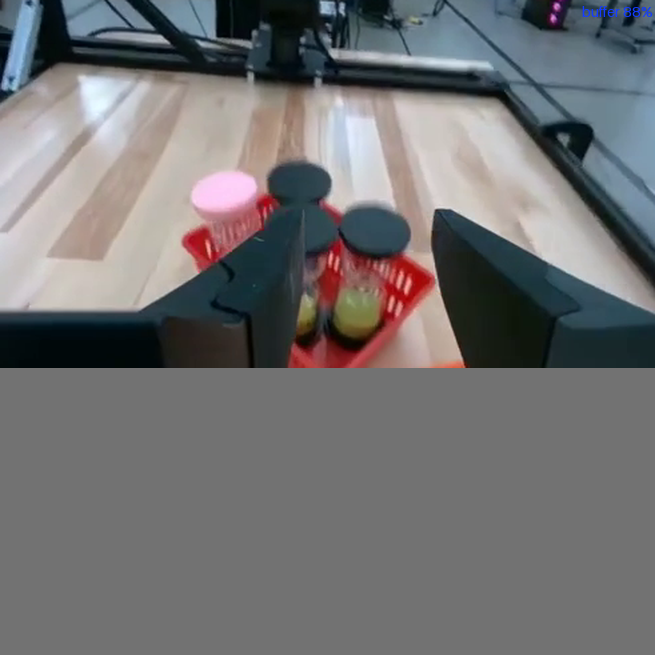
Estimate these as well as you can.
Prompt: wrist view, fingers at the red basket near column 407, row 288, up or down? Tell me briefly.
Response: Camera frame says down.

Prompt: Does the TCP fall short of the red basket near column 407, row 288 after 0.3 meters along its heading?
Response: No.

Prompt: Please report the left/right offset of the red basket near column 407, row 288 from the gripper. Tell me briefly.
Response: For the red basket near column 407, row 288: 0.047 meters right.

